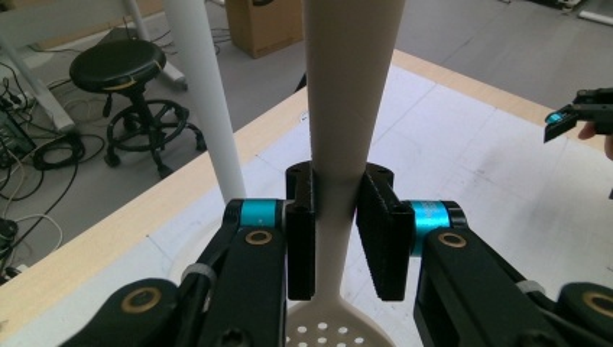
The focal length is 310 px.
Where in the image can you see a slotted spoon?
(328, 331)

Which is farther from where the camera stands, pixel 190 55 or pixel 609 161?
pixel 609 161

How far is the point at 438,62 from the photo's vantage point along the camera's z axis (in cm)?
200.1

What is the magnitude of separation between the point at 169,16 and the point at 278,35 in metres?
1.987

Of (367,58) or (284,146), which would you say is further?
(284,146)

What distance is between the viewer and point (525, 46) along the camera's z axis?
2.144 metres

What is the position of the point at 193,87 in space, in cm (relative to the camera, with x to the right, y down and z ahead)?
(-6.2, -4.7, 17.1)

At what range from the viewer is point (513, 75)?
190.6cm

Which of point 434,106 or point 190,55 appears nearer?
point 190,55

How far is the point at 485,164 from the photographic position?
51.1cm

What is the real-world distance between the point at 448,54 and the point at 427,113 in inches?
69.88

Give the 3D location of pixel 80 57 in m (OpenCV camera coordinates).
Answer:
(-0.795, -0.409, 1.092)

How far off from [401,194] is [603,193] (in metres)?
0.313

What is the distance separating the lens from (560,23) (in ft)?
7.820

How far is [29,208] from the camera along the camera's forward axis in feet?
4.024

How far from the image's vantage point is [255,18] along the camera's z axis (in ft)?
5.809

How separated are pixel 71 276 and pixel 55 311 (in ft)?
0.161

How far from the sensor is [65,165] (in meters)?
1.365
